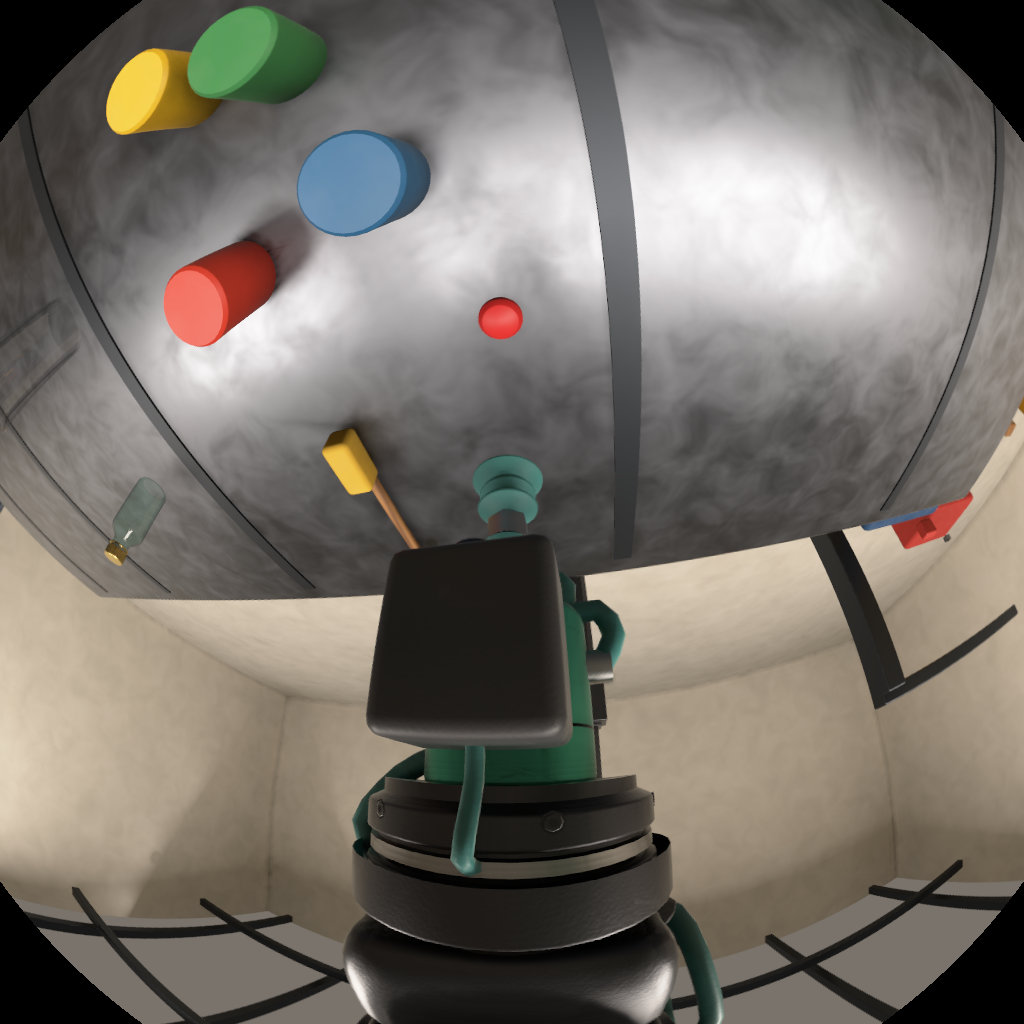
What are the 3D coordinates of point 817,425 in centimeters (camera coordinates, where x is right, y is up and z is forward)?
(32.8, 9.3, 30.9)

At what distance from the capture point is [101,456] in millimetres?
312

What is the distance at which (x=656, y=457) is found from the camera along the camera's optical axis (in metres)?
0.352

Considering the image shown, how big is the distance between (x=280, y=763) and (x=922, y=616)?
9.691m

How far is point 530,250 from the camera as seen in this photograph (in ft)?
0.693

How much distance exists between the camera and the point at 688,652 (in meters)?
3.325

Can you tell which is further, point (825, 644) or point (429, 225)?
point (825, 644)

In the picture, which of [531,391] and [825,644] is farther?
[825,644]

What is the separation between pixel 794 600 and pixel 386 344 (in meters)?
3.577

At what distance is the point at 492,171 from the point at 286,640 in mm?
3924

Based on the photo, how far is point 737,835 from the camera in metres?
2.959

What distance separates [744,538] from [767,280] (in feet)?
1.160

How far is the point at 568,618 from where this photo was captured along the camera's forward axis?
0.283ft

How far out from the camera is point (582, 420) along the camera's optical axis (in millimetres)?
321

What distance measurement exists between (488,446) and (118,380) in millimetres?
433

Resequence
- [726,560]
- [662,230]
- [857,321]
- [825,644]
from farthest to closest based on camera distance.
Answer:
[825,644] → [726,560] → [857,321] → [662,230]

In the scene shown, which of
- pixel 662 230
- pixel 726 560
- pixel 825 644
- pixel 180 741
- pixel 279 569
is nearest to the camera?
pixel 662 230

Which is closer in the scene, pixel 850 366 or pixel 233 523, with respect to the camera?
pixel 850 366

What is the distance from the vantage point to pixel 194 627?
3.182 metres

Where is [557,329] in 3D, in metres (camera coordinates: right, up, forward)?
(0.033, 0.134, 0.257)

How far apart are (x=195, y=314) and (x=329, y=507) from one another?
27.2 centimetres

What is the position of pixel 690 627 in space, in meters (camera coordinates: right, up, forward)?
(1.475, -0.954, 2.810)

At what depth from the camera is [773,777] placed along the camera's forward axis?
330.9cm
